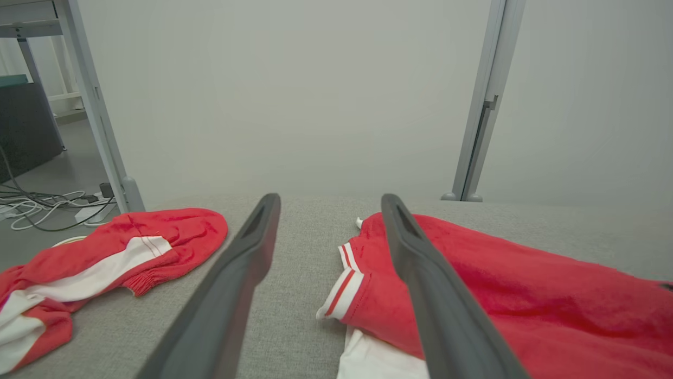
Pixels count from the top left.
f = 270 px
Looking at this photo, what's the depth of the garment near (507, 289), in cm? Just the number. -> 22.3
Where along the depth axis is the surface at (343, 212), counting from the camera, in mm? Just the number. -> 399
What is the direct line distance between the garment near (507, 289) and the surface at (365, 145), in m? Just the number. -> 0.511
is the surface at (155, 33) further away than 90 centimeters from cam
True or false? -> False
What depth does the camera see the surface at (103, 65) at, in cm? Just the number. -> 65.8
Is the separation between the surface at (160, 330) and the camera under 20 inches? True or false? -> True
